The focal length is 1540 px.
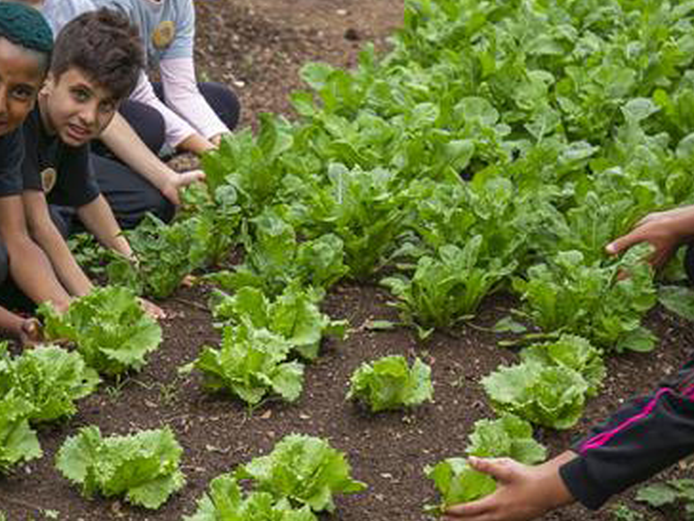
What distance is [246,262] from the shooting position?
5473mm

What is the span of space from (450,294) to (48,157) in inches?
57.8

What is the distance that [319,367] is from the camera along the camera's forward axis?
16.3 ft

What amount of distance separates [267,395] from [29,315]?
108cm

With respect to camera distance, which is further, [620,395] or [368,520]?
[620,395]

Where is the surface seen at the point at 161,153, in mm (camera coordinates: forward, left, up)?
(6528, 791, 456)

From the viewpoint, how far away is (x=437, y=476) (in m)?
4.08

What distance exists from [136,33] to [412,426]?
169cm

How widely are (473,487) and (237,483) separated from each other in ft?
2.02

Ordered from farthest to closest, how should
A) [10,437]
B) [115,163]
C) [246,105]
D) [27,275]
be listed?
[246,105] > [115,163] > [27,275] > [10,437]

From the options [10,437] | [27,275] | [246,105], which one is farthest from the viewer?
[246,105]

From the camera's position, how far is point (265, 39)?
879 centimetres

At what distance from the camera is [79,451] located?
4097 mm

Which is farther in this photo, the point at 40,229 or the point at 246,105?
the point at 246,105

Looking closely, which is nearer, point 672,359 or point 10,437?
point 10,437

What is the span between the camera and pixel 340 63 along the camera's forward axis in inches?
344

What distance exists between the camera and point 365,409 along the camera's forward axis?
4.73 metres

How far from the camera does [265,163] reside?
19.4 feet

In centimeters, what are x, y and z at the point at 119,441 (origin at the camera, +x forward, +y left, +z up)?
(412, 61, -49)

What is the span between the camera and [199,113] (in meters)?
6.59

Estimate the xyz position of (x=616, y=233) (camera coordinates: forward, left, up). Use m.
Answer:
(5.54, -0.94, 0.09)

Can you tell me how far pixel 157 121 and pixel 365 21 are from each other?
344cm

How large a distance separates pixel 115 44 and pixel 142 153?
1045 mm
